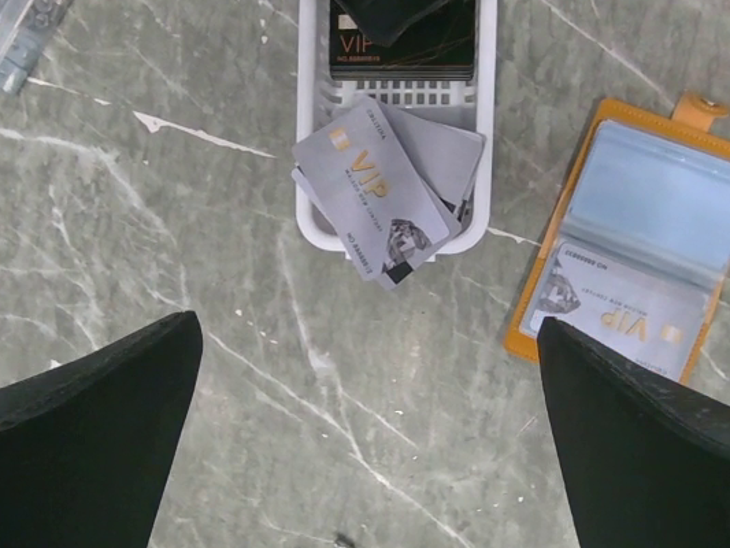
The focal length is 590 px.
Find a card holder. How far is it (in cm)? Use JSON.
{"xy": [664, 191], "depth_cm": 33.3}
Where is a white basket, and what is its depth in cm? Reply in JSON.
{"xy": [459, 102], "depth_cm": 35.3}
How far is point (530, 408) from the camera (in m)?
0.357
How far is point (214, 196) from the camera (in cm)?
38.0
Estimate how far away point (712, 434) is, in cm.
7.8
